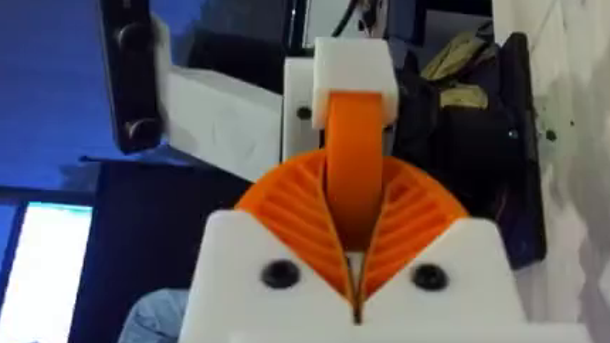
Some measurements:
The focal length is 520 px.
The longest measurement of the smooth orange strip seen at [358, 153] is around fifty-five millimetres.
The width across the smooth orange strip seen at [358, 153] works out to twenty millimetres.
